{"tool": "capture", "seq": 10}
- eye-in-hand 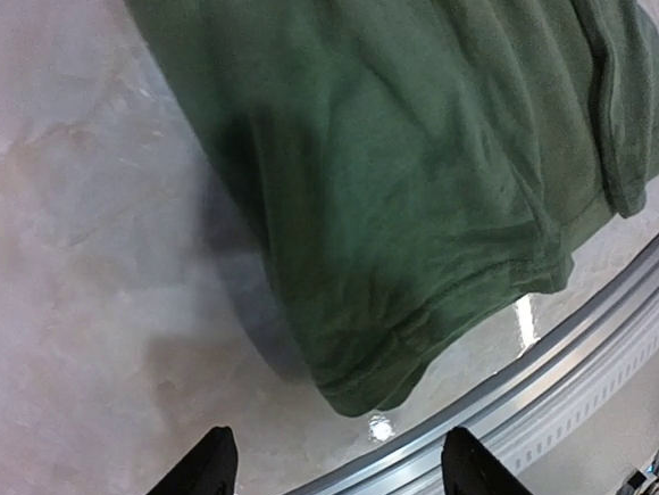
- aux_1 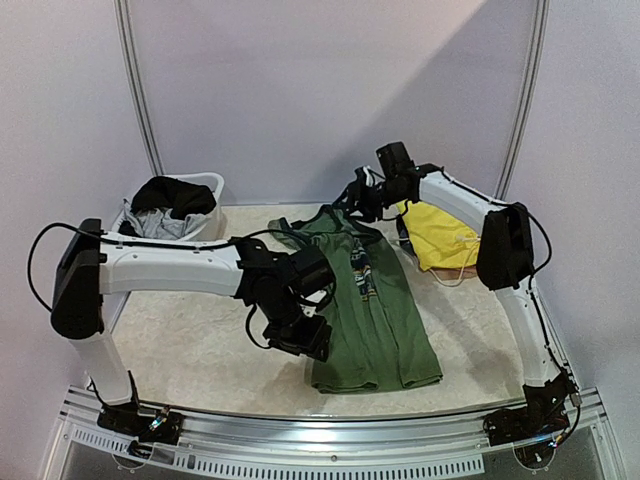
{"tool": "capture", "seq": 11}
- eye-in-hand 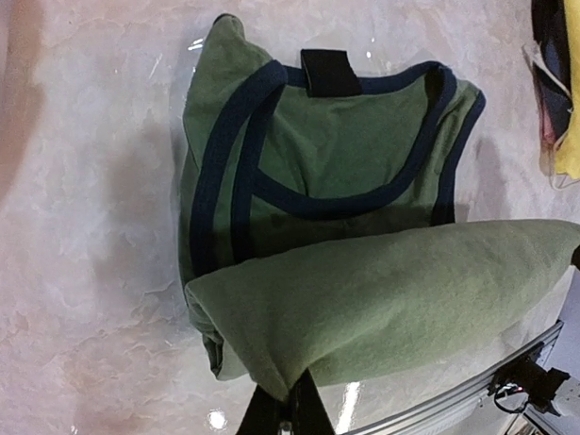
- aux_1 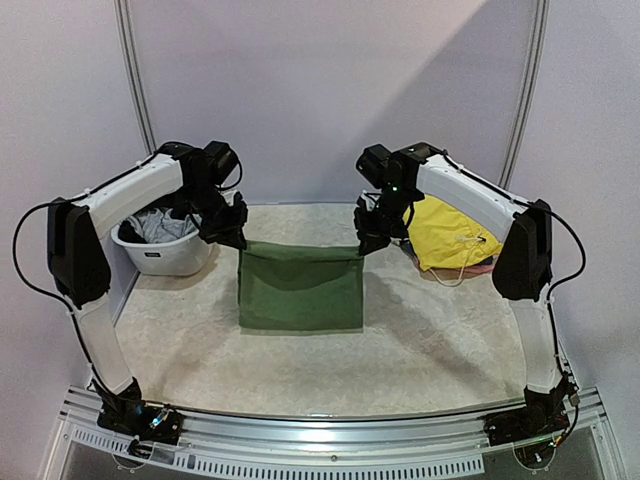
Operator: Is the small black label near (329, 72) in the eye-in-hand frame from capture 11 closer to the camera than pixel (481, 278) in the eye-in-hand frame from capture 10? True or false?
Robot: false
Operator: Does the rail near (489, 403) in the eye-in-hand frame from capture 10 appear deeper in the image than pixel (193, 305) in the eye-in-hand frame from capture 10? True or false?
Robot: true
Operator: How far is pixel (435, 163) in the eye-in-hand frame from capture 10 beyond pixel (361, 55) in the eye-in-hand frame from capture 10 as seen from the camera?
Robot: 2.3 centimeters
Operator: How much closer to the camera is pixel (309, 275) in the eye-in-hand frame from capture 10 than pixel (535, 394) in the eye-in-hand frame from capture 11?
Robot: 30.6 centimeters
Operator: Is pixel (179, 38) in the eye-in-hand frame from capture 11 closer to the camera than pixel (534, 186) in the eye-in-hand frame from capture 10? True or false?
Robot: false
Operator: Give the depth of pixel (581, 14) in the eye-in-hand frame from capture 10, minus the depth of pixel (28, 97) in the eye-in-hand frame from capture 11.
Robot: -2.2 centimeters
